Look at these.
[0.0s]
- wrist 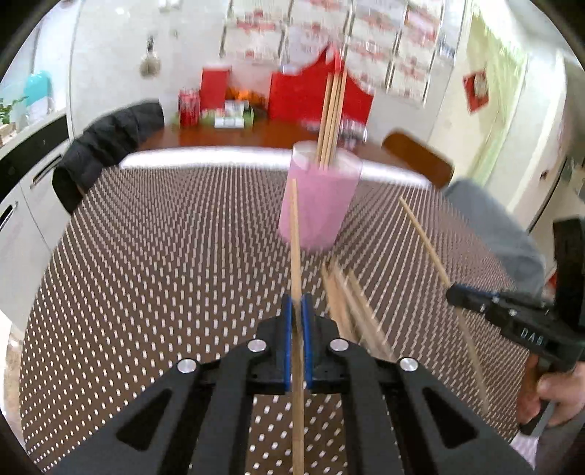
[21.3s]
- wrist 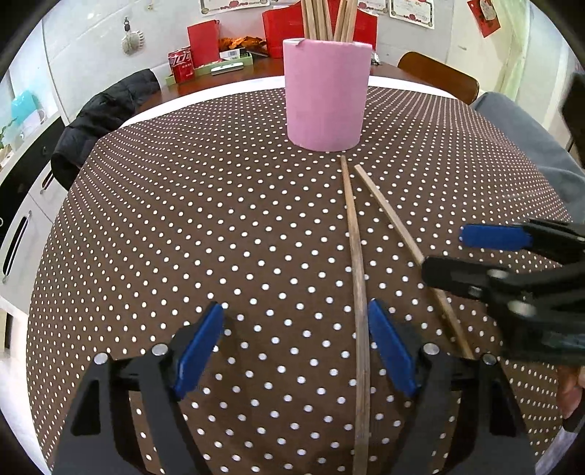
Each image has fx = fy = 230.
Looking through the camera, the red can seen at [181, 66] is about 446 mm away.
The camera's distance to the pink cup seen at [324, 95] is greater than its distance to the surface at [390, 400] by 70 mm.
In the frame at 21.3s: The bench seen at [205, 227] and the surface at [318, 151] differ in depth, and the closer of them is the bench seen at [205, 227].
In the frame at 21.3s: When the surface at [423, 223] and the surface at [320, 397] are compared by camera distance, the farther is the surface at [423, 223].
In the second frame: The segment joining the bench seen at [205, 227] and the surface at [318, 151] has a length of 129 mm.
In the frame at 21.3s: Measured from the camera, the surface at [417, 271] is 132 mm away.
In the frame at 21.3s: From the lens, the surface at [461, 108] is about 334 mm away.
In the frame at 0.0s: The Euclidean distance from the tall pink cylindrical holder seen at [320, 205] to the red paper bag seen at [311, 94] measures 709 mm.
